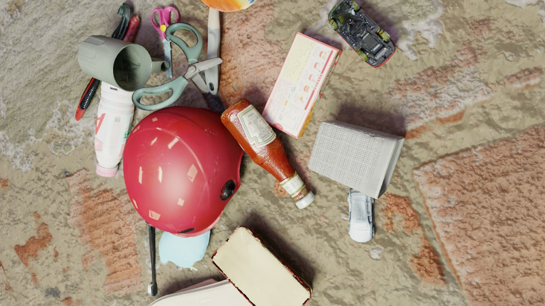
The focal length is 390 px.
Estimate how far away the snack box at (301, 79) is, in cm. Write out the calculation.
Edge pixels: (320, 41), (281, 131)
Physical span parallel to the image plane: about 16.1 cm
Apparent span = sqrt((320 - 281)^2 + (131 - 41)^2) = 98 px
Depth = focal length * physical span / apparent span = 390 * 16.1 / 98 = 64.1 cm
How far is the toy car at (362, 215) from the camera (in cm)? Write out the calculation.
Edge pixels: (360, 191), (361, 242)
Physical span parallel to the image plane: about 8.2 cm
Apparent span = sqrt((361 - 360)^2 + (242 - 191)^2) = 51 px
Depth = focal length * physical span / apparent span = 390 * 8.2 / 51 = 62.7 cm
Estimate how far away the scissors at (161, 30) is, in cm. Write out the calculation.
Edge pixels: (153, 9), (172, 78)
Physical span parallel to the image plane: about 13.5 cm
Apparent span = sqrt((172 - 153)^2 + (78 - 9)^2) = 72 px
Depth = focal length * physical span / apparent span = 390 * 13.5 / 72 = 73.1 cm
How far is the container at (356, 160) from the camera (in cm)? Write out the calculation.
Edge pixels: (314, 141), (394, 169)
Physical span parallel to the image plane: about 12.7 cm
Apparent span = sqrt((394 - 314)^2 + (169 - 141)^2) = 85 px
Depth = focal length * physical span / apparent span = 390 * 12.7 / 85 = 58.3 cm
